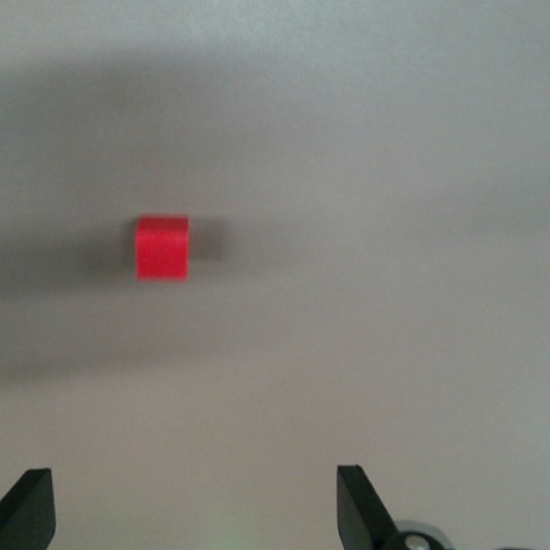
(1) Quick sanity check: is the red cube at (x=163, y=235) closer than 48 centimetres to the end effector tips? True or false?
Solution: True.
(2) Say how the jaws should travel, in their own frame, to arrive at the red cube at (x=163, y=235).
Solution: Left by 3.1 centimetres, then up by 8.3 centimetres, then forward by 17.4 centimetres.
